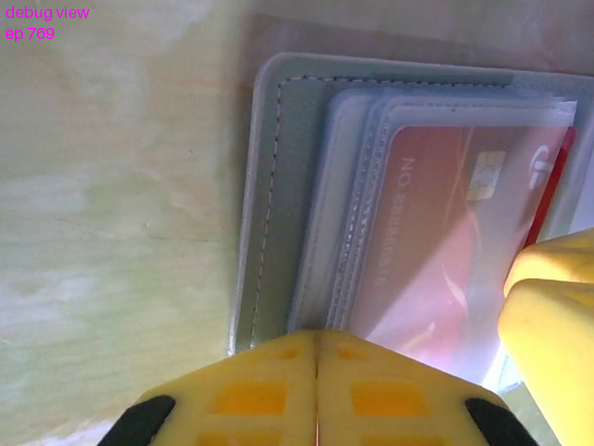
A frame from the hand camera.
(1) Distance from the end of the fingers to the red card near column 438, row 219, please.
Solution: Around 3.4 centimeters.
